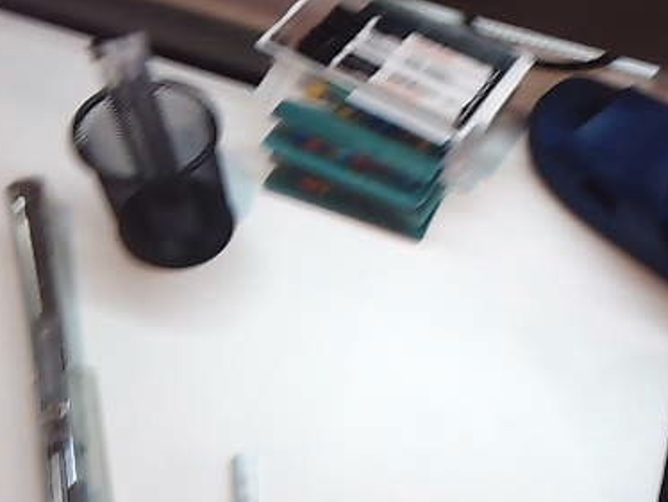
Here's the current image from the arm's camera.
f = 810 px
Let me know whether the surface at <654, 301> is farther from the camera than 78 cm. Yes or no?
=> No
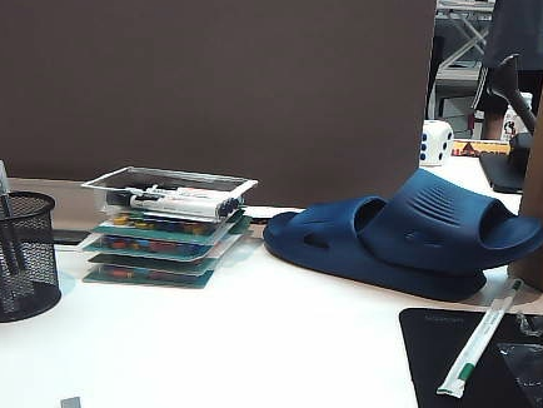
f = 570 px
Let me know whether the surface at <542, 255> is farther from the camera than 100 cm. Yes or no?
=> No
